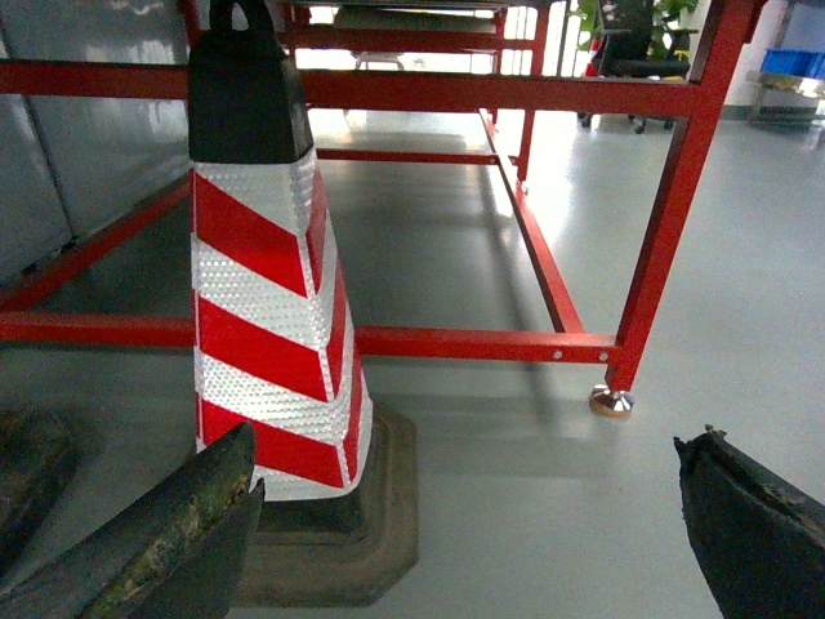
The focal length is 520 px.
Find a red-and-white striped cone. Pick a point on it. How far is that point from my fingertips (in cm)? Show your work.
Where the fingertips would meet: pixel (468, 436), depth ≈ 10.1 cm
Red-and-white striped cone: pixel (276, 355), depth ≈ 55.9 cm
Ahead = object depth − fingertip depth = 55.9 − 10.1 = 45.8 cm
Right of the fingertips ≈ -16.7 cm
Down from the fingertips ≈ 1.6 cm
Total distance = √(ahead² + right² + down²) = √(45.8² + (-16.7)² + 1.6²) = 48.8 cm
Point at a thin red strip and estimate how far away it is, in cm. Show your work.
Position in the image: (227, 225)
Opposite edges: (196, 205), (302, 271)
Size in pixels = √((302 − 196)² + (271 − 205)²) = 125 px
Actual size ≈ 11.7 cm
Depth = focal length × actual size / size in pixels = 520 × 11.7 / 125 = 48.7 cm
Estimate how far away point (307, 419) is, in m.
0.60
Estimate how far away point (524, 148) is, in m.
2.00
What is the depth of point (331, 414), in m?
0.60
